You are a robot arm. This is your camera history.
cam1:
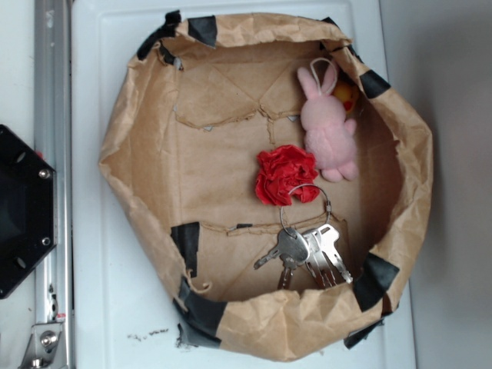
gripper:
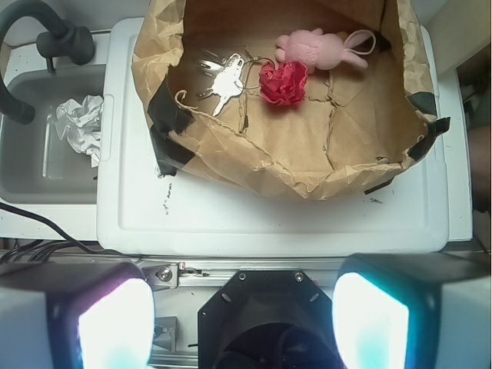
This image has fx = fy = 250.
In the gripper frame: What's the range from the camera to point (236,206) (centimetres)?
28.9
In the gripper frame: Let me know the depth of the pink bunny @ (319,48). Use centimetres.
26.8
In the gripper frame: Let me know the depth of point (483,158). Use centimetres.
38.7
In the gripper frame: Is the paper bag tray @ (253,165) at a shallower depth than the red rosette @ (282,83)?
Yep.
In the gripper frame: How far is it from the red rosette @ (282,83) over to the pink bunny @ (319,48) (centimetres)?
6.0
